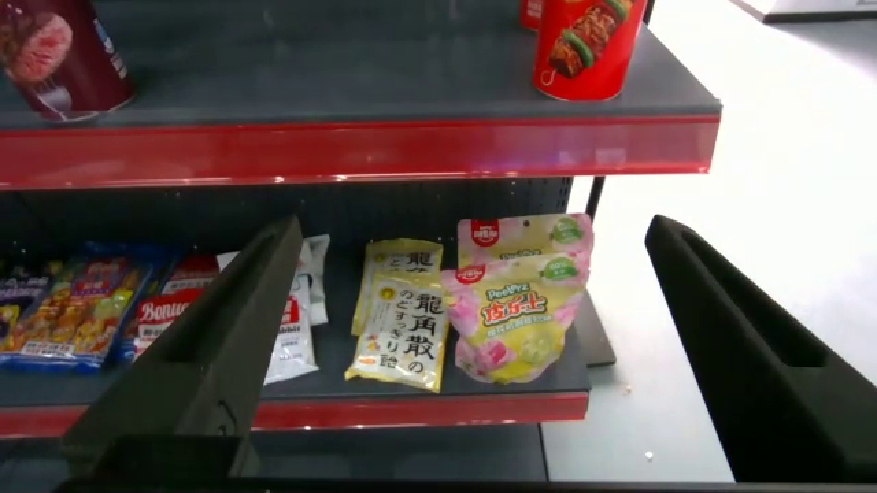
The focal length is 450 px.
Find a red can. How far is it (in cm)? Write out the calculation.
Location: (589, 28)
Edges: (537, 49), (632, 49)
Size in the image = 632 − 537 = 95 px
Physical size ≈ 6.0 cm
Depth = focal length × physical size ÷ size in the image = 450 × 6.0 ÷ 95 = 28.4 cm
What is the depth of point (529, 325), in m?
0.565
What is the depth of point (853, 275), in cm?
143.1
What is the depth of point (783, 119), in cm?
200.4
